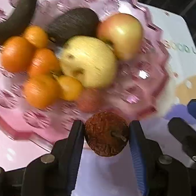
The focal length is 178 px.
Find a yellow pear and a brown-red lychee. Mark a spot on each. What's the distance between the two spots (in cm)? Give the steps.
Yellow pear: at (90, 61), depth ≈ 20.1 cm
Brown-red lychee: at (104, 136), depth ≈ 11.1 cm
Offset across the image ≈ 6.0 cm
Depth offset = 20.1 - 11.1 = 9.0 cm
Straight-line distance = √(offset across the image² + depth offset²) = √(6.0² + 9.0²) = 10.8 cm
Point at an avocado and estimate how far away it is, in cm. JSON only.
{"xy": [73, 24], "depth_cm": 22.9}
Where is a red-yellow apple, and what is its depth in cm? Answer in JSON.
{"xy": [121, 32], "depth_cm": 21.8}
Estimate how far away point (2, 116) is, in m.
0.147
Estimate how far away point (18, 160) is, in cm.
19.0
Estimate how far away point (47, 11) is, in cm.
26.6
